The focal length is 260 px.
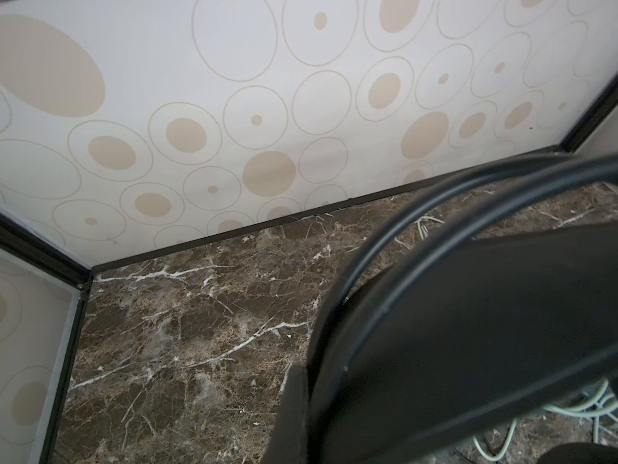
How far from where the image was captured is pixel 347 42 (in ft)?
1.211

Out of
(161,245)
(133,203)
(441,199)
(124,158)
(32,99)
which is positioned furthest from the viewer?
(161,245)

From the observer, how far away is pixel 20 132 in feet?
1.142

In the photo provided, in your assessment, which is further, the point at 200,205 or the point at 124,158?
the point at 200,205

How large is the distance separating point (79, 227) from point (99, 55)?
311 mm

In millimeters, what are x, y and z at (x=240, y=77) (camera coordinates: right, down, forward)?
(-97, -204, 368)

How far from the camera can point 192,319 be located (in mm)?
465

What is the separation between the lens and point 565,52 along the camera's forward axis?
1.533 feet

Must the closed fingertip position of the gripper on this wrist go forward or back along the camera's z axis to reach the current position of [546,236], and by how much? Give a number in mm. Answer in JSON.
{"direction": "back", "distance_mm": 20}

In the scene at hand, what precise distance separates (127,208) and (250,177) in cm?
22.7

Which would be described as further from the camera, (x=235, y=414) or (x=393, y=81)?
(x=393, y=81)

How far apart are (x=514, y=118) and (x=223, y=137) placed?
0.617m

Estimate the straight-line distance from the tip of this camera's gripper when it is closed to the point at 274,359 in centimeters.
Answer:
35.9

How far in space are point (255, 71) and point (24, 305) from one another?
0.537m

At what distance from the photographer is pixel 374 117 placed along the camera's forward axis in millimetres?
478

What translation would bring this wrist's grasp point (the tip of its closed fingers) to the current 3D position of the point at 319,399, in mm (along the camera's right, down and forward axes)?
(2, -13, -32)

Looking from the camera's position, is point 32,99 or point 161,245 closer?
point 32,99

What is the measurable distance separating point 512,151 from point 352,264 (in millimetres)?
782

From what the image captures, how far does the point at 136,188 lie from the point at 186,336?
0.838 feet

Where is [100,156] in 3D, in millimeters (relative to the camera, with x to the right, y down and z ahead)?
(-317, -108, 399)

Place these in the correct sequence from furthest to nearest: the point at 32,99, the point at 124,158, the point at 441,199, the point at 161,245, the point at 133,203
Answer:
the point at 161,245
the point at 133,203
the point at 124,158
the point at 32,99
the point at 441,199

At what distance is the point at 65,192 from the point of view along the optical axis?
16.85 inches

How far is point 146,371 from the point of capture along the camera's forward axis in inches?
16.77

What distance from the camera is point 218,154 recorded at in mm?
451

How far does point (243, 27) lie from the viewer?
32.6 centimetres

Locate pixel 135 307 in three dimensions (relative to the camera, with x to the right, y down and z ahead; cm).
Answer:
(-32.0, 13.2, 48.6)

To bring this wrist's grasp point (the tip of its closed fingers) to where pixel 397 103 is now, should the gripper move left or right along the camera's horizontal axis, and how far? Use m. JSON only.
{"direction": "right", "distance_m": 0.159}
